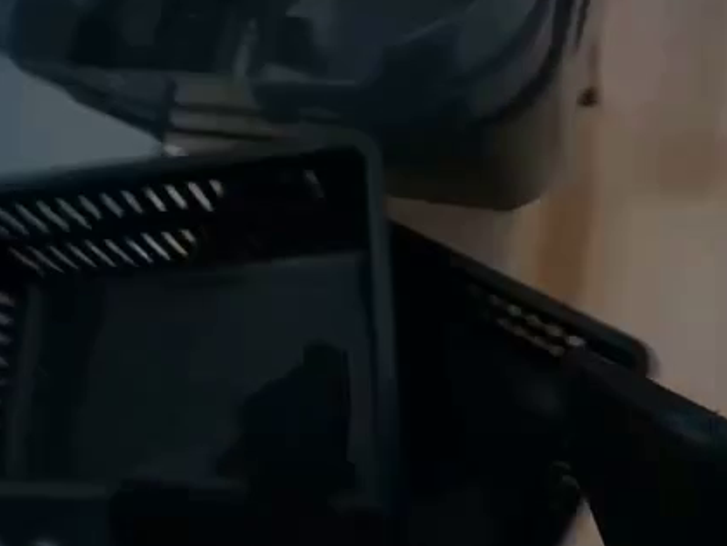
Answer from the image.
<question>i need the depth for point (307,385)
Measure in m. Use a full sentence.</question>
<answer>From where the picture was taken, point (307,385) is about 0.089 metres away.</answer>
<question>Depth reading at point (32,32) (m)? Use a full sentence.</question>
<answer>Along the camera's viewing axis, point (32,32) is 0.199 metres out.</answer>
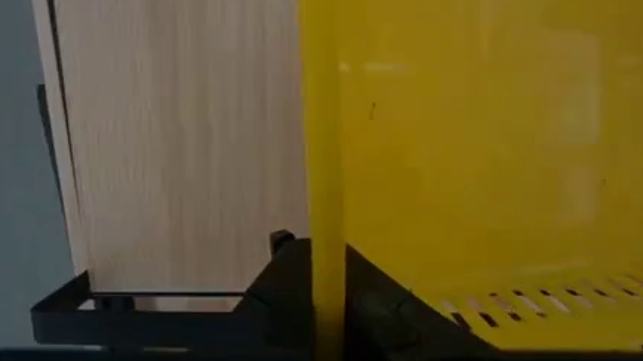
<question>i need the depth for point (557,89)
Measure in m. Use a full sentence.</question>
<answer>From where the picture was taken, point (557,89) is about 0.194 metres away.</answer>
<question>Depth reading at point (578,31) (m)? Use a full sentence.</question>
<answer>Along the camera's viewing axis, point (578,31) is 0.192 metres out.</answer>
